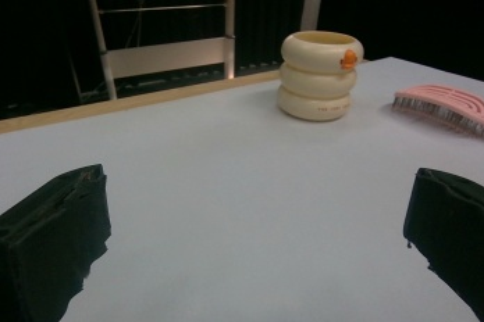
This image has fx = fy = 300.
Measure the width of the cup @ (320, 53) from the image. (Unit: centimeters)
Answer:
about 9.8 centimeters
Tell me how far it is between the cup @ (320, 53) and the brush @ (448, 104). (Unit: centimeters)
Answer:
about 17.8 centimeters
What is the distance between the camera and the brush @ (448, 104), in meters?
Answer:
about 0.377 meters
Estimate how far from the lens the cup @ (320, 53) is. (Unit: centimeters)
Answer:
about 35.9 centimeters
